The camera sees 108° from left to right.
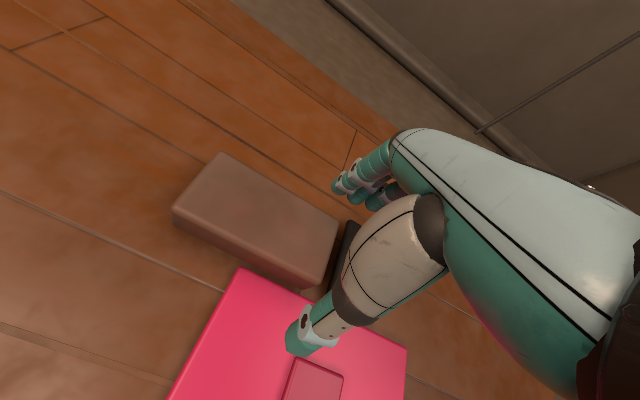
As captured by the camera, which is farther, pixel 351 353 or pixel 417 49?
pixel 417 49

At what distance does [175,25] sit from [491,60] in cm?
121.6

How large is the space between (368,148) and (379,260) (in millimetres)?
478

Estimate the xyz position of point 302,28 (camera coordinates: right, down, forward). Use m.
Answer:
(-0.054, -0.532, 0.734)

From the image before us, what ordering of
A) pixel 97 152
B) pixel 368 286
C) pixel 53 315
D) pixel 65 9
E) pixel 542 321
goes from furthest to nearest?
pixel 65 9, pixel 97 152, pixel 53 315, pixel 368 286, pixel 542 321

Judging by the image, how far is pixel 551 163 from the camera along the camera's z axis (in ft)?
4.251

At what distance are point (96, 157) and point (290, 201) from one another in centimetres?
23.0

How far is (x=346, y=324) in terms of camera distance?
11.7 cm

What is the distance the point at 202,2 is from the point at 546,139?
158.0 centimetres

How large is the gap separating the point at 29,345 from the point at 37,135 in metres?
0.212

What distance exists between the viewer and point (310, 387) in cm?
26.2

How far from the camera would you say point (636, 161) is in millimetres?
1163

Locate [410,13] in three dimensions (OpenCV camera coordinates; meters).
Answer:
(0.381, -0.785, 0.995)

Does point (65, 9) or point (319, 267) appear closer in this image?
point (319, 267)

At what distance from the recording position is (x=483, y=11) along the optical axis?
3.035 ft

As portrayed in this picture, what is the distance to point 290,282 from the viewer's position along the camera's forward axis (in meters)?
0.306

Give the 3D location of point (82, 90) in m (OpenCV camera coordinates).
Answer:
(-0.301, -0.139, 0.300)

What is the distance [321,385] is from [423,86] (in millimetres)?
1107

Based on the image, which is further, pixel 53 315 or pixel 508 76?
pixel 508 76

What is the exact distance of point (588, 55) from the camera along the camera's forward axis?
93.1 cm

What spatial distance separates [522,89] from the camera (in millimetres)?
1080

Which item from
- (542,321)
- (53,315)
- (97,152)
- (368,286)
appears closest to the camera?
(542,321)

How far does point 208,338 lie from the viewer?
0.245 metres
